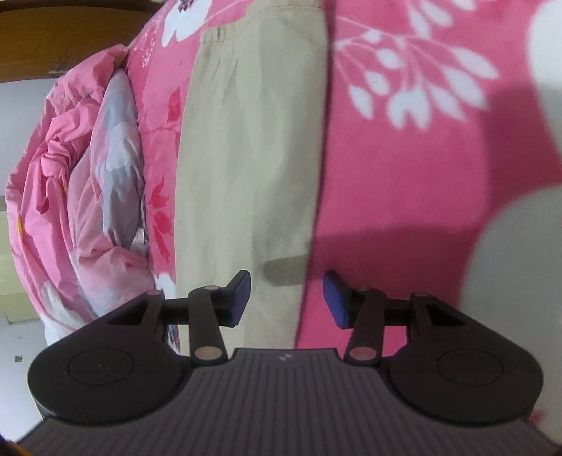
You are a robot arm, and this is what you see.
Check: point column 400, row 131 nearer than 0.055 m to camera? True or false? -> False
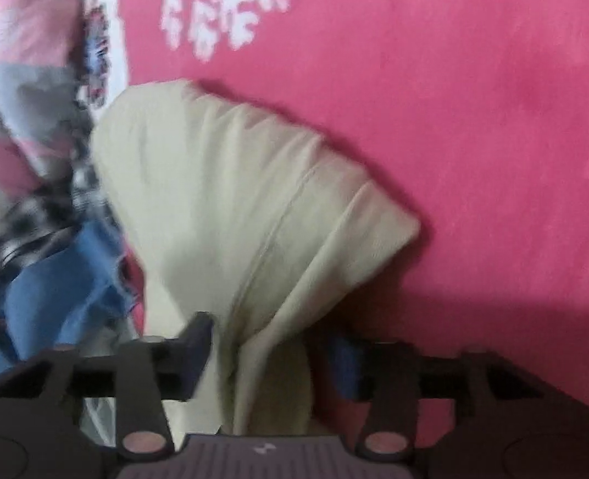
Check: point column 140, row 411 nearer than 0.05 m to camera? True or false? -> False
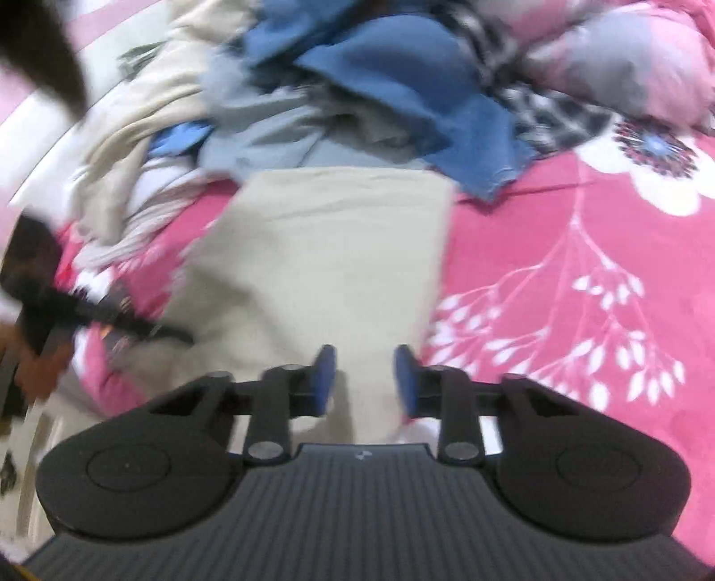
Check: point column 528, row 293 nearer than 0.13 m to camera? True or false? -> False
